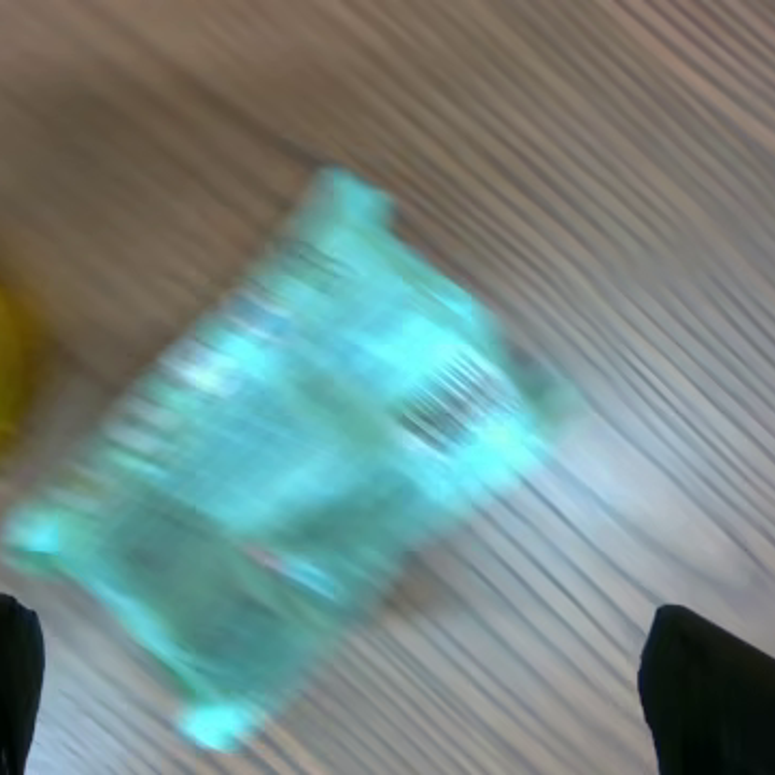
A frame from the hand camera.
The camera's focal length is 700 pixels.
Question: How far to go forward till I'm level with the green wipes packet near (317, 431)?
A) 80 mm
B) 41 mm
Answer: A

